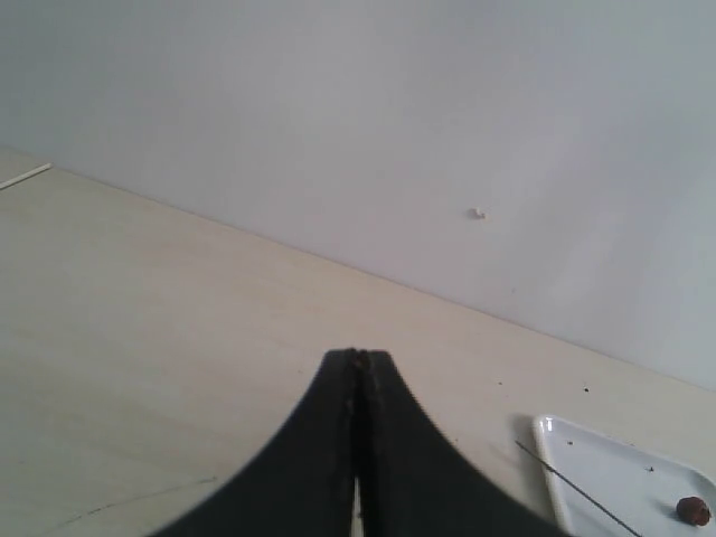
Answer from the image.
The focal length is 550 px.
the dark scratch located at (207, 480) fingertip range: 281 millimetres
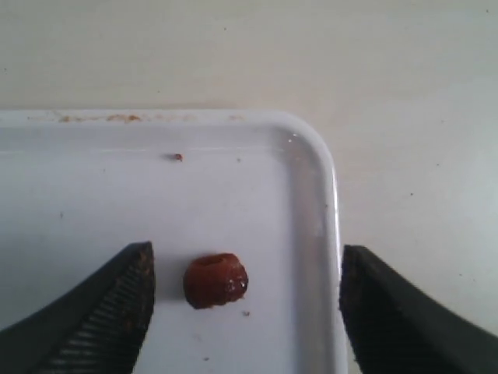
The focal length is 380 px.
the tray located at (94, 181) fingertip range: 81 millimetres
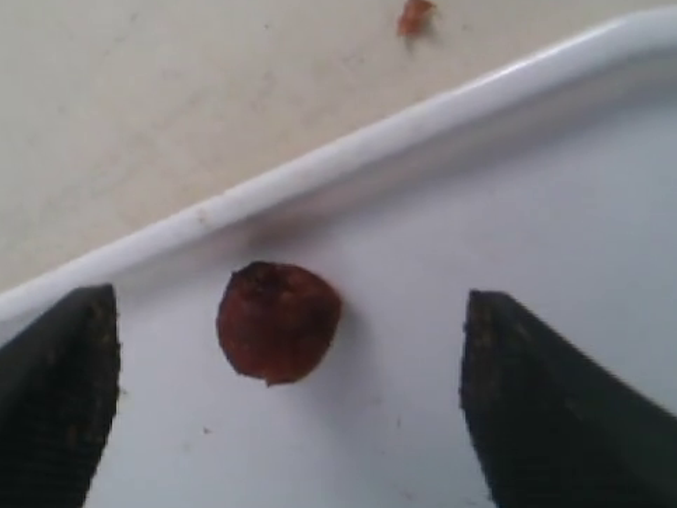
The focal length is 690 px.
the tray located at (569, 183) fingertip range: 60 millimetres
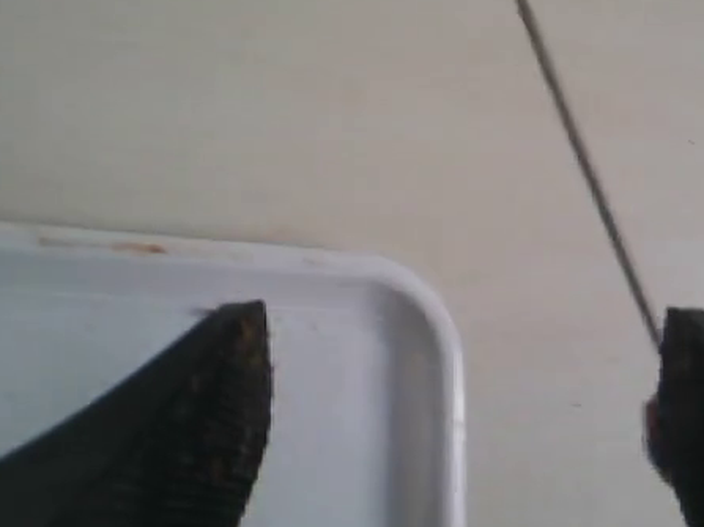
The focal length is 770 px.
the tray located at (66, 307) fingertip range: 136 millimetres
